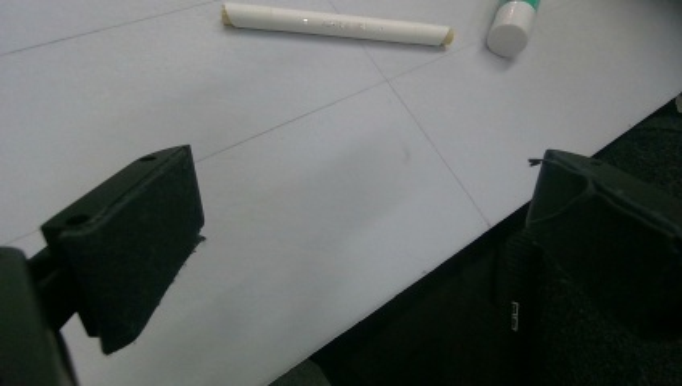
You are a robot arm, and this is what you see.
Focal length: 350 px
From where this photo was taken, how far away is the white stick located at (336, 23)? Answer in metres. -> 0.215 metres.
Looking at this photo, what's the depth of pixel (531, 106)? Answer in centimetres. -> 23.6 centimetres.
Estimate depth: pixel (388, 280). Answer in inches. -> 6.8 inches.
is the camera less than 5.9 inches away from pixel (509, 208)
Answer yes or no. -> No.
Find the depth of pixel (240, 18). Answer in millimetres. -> 203 millimetres.
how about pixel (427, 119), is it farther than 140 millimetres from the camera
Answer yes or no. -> Yes.
